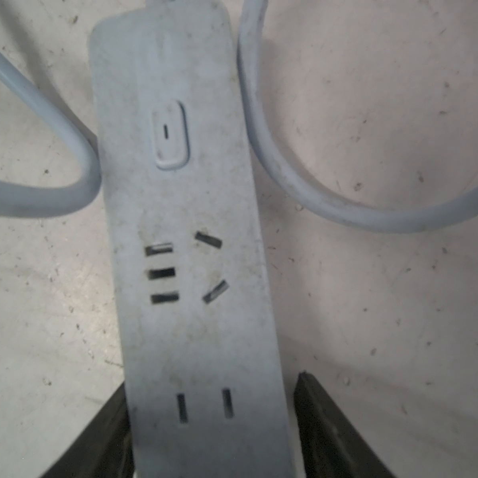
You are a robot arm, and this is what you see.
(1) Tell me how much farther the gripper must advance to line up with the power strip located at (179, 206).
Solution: Around 0.012 m to go.
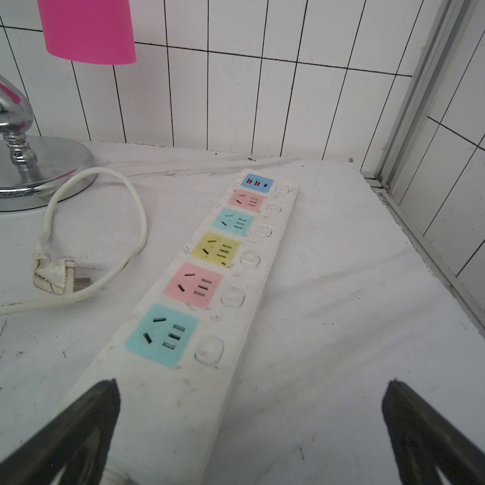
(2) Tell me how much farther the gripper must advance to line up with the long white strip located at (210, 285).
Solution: Around 0.109 m to go.
